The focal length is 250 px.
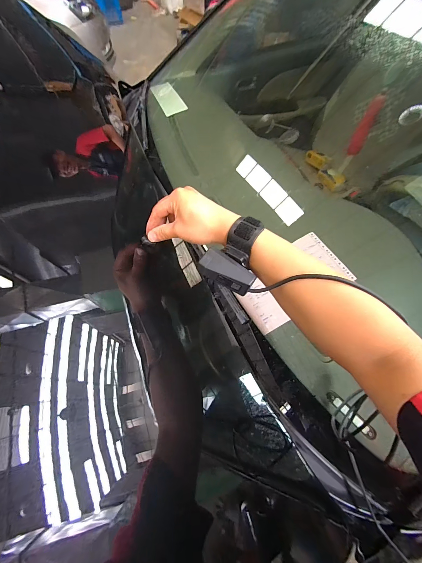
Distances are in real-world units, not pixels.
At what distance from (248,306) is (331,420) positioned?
0.242m

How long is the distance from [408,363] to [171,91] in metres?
1.093

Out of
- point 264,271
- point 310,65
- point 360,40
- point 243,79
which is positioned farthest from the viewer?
point 310,65

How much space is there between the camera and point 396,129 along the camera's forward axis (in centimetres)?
116.7

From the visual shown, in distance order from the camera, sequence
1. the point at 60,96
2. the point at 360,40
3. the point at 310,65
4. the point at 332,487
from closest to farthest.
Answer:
the point at 332,487 < the point at 360,40 < the point at 310,65 < the point at 60,96

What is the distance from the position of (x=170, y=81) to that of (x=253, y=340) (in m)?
1.138

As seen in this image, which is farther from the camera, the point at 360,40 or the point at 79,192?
the point at 79,192

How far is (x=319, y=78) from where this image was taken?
58.78 inches

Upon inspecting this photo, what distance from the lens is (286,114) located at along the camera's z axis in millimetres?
1562

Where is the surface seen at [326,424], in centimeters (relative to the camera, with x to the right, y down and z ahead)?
(19.9, 24.7, 42.9)

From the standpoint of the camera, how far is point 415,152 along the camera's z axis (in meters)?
1.125

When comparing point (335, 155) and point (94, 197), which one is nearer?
point (335, 155)

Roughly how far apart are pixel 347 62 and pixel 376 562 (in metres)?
1.993

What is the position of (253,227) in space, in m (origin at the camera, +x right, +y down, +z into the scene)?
(0.051, -0.065, 0.299)

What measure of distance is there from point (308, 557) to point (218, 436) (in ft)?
0.935

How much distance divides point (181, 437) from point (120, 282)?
0.269 metres

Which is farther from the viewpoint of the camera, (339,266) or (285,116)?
(285,116)

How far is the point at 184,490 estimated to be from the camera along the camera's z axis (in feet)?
1.246

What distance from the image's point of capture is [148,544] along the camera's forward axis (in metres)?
0.338

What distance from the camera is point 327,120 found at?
1.416 m

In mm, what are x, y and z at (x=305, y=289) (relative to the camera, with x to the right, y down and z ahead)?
(105, 9, 274)

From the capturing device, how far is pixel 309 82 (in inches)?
60.38

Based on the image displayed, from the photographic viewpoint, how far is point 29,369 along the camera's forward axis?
204.5 centimetres
